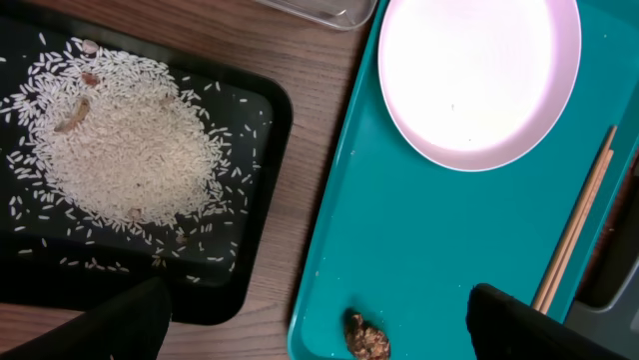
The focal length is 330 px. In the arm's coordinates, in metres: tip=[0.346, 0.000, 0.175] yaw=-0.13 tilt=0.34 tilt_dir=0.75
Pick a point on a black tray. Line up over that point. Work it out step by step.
Black tray: pixel (38, 283)
Spot straight below the gripper: (274, 189)
Error right in the picture ~ -0.173 m
Error up in the picture ~ -0.070 m
Picture right, in the arm's axes = (cos(yaw), sin(yaw)) = (cos(-0.13), sin(-0.13)) = (0.992, -0.130)
Picture up, in the arm's axes = (-sin(yaw), cos(yaw)) = (0.130, 0.992)
Move = error right * picture right + error up * picture up = -0.173 * (0.992, -0.130) + (-0.070) * (0.130, 0.992) = (-0.181, -0.047) m
Goal = tip + move = (0.346, 0.000) + (-0.181, -0.047) = (0.165, -0.047) m
Length of the move = sqrt((-0.181)**2 + (-0.047)**2) = 0.187 m
Already lined up (within 0.02 m)? 0.187 >= 0.02, so no
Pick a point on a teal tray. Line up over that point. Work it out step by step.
Teal tray: pixel (429, 230)
Spot straight below the gripper: (274, 189)
Error right in the picture ~ 0.148 m
Error up in the picture ~ -0.053 m
Picture right, in the arm's axes = (cos(yaw), sin(yaw)) = (cos(-0.13), sin(-0.13)) = (0.992, -0.130)
Picture up, in the arm's axes = (-sin(yaw), cos(yaw)) = (0.130, 0.992)
Move = error right * picture right + error up * picture up = 0.148 * (0.992, -0.130) + (-0.053) * (0.130, 0.992) = (0.140, -0.072) m
Goal = tip + move = (0.346, 0.000) + (0.140, -0.072) = (0.486, -0.072) m
Length of the move = sqrt(0.140**2 + (-0.072)**2) = 0.157 m
Already lined up (within 0.02 m)? 0.157 >= 0.02, so no
